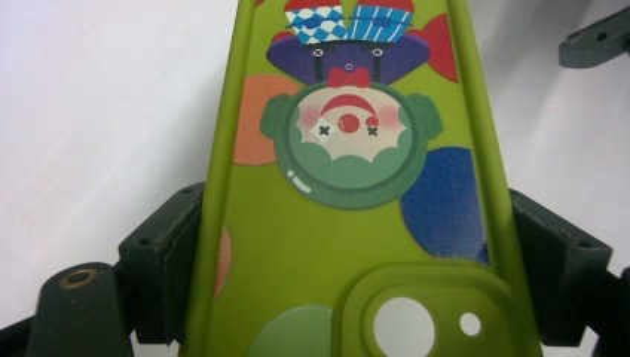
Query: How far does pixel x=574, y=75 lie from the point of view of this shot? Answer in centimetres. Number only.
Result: 18.9
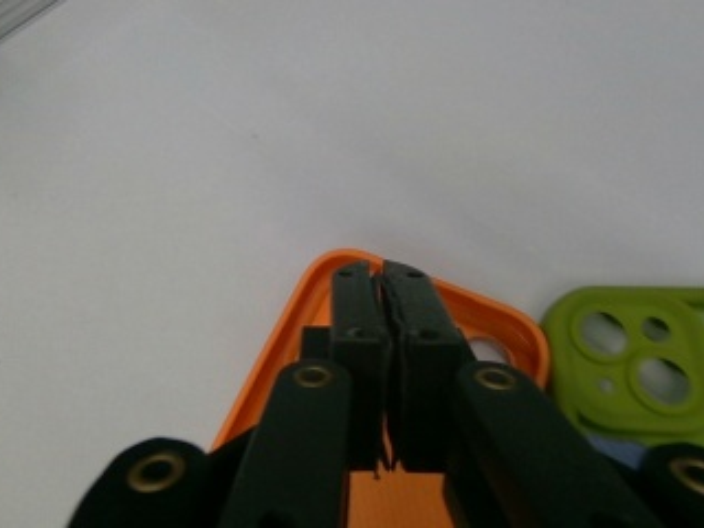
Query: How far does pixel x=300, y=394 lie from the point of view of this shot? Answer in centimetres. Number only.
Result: 6.5
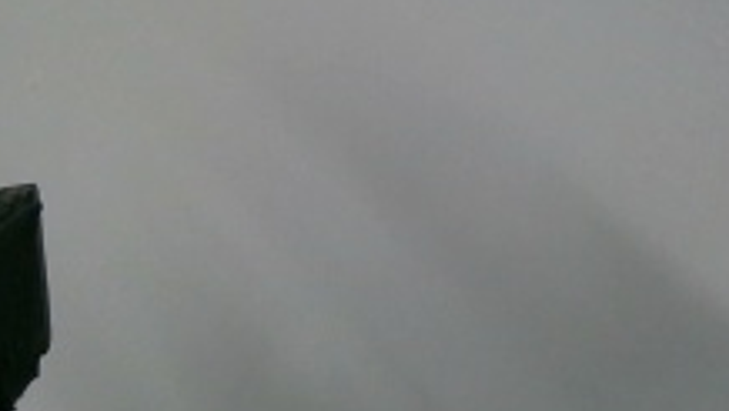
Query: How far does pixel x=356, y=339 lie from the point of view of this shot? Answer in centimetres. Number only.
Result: 16.1
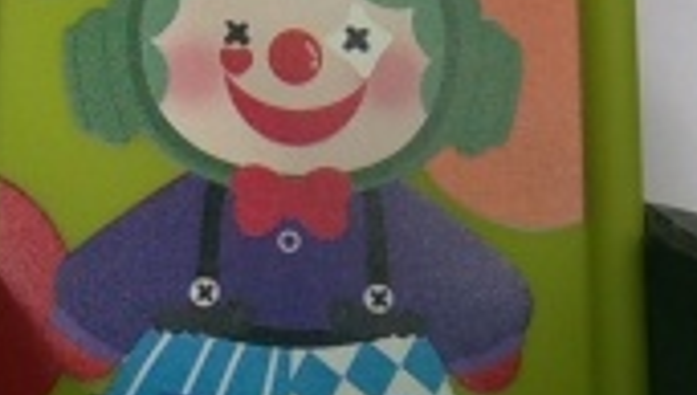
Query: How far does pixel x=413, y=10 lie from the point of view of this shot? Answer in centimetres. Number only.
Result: 8.9
